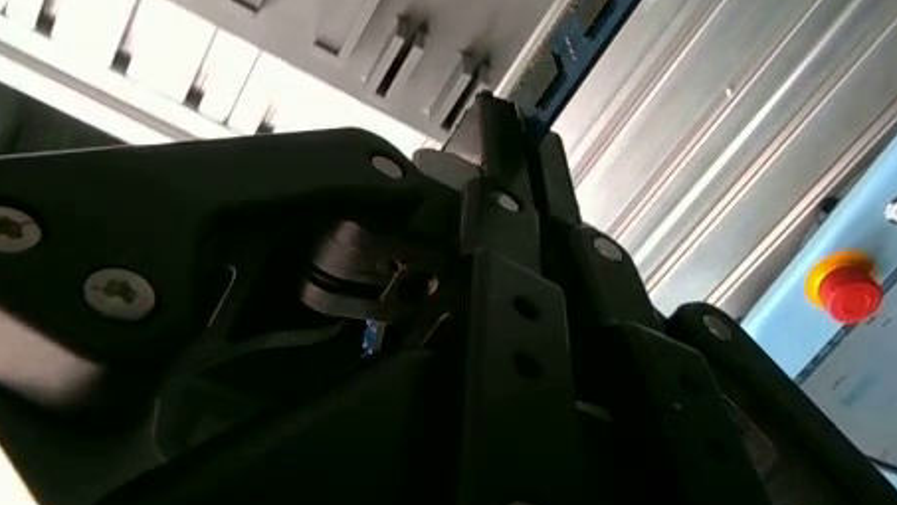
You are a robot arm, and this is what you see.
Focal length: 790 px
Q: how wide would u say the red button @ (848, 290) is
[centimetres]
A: 3.0 cm
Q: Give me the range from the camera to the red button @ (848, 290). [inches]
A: 15.5 in
